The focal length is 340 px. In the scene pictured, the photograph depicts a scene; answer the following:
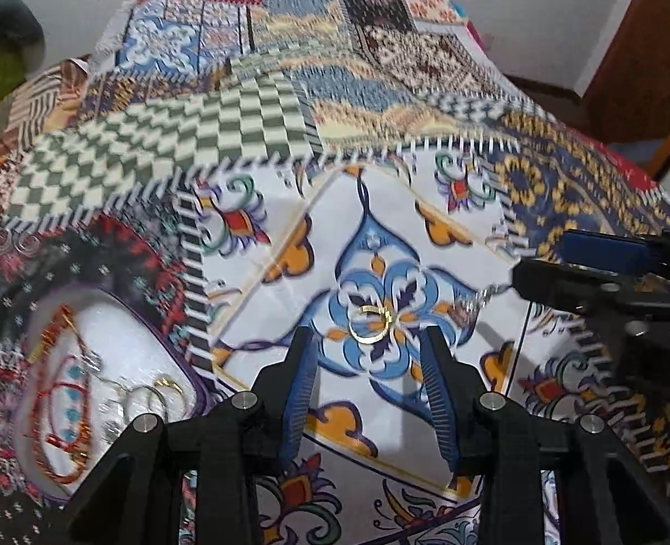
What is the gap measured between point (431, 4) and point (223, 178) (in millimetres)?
684

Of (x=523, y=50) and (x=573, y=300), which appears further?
(x=523, y=50)

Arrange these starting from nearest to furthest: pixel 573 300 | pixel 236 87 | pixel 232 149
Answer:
pixel 573 300 → pixel 232 149 → pixel 236 87

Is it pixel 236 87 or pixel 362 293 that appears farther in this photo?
pixel 236 87

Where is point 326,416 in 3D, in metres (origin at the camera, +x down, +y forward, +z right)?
(0.064, 0.142, -0.005)

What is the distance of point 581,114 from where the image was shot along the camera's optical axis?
5.037ft

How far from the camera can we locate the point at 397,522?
116 millimetres

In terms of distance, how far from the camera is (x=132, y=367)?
0.397 feet

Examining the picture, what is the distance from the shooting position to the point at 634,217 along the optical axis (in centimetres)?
18.3

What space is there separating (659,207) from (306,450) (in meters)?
0.328

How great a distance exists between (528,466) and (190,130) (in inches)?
9.47

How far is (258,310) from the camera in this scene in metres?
0.165

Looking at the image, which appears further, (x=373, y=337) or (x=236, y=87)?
(x=236, y=87)

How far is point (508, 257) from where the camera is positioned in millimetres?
197

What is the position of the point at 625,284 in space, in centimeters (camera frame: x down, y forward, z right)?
(0.6, 8.6, 9.9)

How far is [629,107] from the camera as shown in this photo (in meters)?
1.153

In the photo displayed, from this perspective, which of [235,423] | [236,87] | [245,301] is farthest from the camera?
[236,87]

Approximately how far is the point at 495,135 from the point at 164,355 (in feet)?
0.874

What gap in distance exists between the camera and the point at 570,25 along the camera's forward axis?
116.8 centimetres

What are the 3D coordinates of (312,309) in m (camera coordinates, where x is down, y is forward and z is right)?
(0.018, 0.170, -0.012)

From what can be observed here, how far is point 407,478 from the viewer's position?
0.419 feet

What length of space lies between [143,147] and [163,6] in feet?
1.373

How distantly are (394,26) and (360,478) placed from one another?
2.180ft
